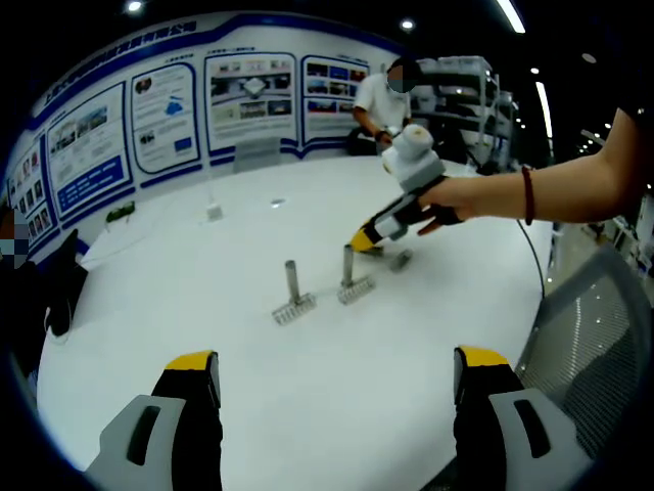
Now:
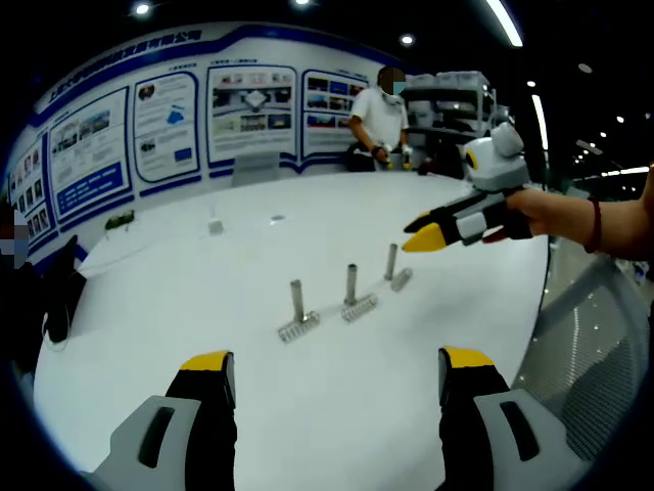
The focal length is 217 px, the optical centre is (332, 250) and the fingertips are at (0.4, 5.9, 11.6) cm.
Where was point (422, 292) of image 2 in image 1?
[421, 273]
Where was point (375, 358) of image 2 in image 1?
[372, 342]
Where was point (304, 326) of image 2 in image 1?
[300, 308]
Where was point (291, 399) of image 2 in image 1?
[285, 383]
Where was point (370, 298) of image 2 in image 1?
[367, 279]
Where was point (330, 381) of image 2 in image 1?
[325, 364]
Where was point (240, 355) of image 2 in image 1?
[235, 339]
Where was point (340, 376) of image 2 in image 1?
[335, 360]
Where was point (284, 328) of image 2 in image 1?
[279, 311]
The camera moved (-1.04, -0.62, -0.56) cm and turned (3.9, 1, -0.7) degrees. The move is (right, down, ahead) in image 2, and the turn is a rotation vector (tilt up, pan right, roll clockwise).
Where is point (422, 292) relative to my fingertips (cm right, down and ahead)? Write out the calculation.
Match in image 1: (421, 273)
Lens distortion: small
With the camera's turn undone = (421, 273) rotated by (-3.9, -1, 0.7) degrees = (417, 289)
Shift in x = 417 - 422 = -5 px, too small to triangulate
Depth ~ 30.3 cm
Right of the camera ~ 13.5 cm
Down from the camera ~ 6.2 cm
From the fingertips = (right, down, depth) - fingertips = (13.5, 6.2, 30.3) - (0.4, 5.9, 11.6) = (13.1, 0.3, 18.7) cm
Between the fingers? no
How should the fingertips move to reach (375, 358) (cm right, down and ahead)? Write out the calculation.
Match in image 1: (372, 342)
Lens distortion: small
With the camera's turn undone = (372, 342) rotated by (-3.9, -1, 0.7) degrees = (368, 360)
Shift in x = 368 - 375 = -7 px, too small to triangulate
Depth ~ 20.7 cm
Right of the camera ~ 4.6 cm
Down from the camera ~ 11.4 cm
From the fingertips = (right, down, depth) - fingertips = (4.6, 11.4, 20.7) - (0.4, 5.9, 11.6) = (4.2, 5.5, 9.1) cm
Between the fingers? no
